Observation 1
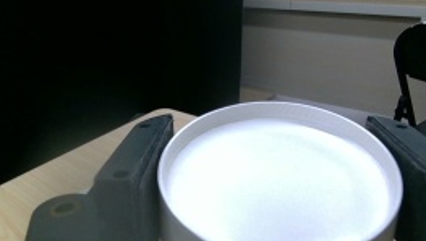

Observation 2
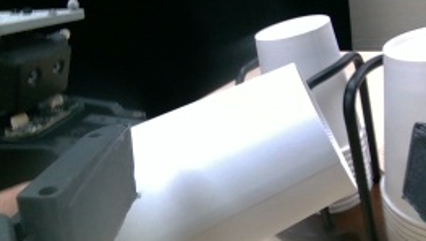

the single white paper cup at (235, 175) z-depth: 0.11 m
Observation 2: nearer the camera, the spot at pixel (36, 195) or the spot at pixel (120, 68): The spot at pixel (36, 195)
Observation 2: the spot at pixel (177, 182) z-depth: 0.11 m
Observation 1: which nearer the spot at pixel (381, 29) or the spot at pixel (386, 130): The spot at pixel (386, 130)
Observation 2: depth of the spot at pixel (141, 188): 0.12 m
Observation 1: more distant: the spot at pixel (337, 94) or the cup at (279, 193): The spot at pixel (337, 94)
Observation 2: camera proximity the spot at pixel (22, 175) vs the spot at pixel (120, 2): The spot at pixel (22, 175)
